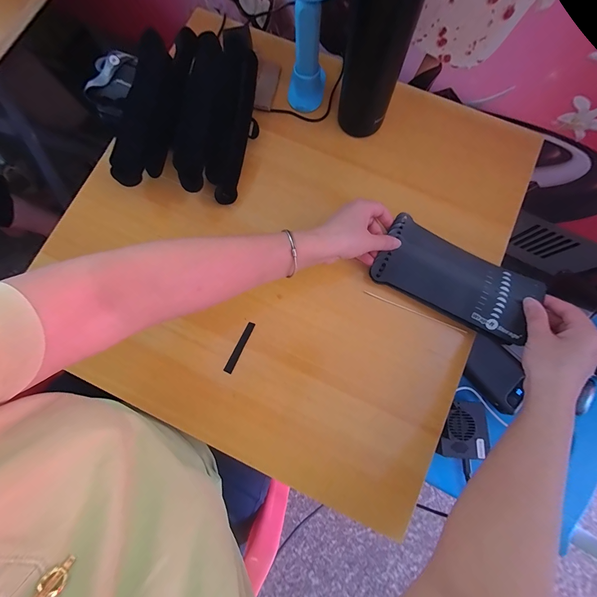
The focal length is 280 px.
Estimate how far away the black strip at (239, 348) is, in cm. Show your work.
Edge pixels: (252, 322), (226, 373)
Real size ≈ 7.5 cm
Apparent size = √((252 − 226)² + (373 − 322)²) = 57 px
Distance from the camera = focal length × real size / apparent size = 280 × 7.5 / 57 = 36.8 cm
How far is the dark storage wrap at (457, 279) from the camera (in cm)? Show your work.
Edge pixels: (389, 228), (542, 302)
Real size ≈ 22.1 cm
Apparent size = √((542 − 389)² + (302 − 228)²) = 170 px
Distance from the camera = focal length × real size / apparent size = 280 × 22.1 / 170 = 36.4 cm
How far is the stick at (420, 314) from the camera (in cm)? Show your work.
Edge pixels: (363, 292), (467, 331)
Real size ≈ 14.7 cm
Apparent size = √((467 − 363)² + (331 − 292)²) = 111 px
Distance from the camera = focal length × real size / apparent size = 280 × 14.7 / 111 = 37.1 cm
